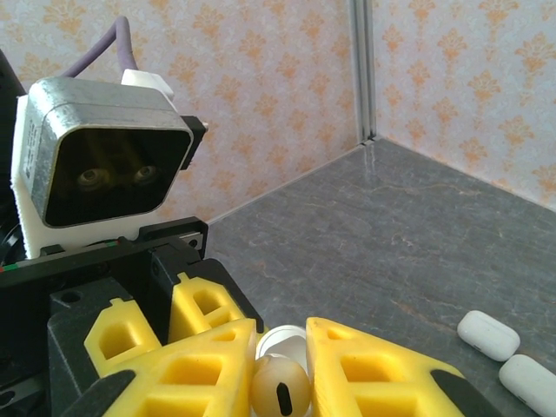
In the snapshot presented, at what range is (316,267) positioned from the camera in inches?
21.71

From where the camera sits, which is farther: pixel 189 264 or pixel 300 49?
pixel 300 49

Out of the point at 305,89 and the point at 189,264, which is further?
the point at 305,89

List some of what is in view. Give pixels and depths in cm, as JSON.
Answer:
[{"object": "white earbud", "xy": [279, 387], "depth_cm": 7.5}]

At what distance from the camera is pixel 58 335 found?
9.9cm

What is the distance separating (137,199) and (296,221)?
21.25 inches

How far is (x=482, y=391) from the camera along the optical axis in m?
0.36

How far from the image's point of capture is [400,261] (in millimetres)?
525

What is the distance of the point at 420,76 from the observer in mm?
694

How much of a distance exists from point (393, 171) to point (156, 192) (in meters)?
0.66

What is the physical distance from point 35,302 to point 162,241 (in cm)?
4.9

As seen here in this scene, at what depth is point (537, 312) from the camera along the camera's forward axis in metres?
0.42

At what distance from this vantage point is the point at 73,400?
0.09m

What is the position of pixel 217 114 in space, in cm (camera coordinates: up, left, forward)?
(18.7, 13.1, 69.4)

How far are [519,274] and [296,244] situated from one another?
13.13 inches

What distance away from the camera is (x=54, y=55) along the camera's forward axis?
1.711 feet

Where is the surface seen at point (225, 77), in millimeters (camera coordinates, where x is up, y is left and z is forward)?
(253, 111, 669)

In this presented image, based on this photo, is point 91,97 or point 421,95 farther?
point 421,95
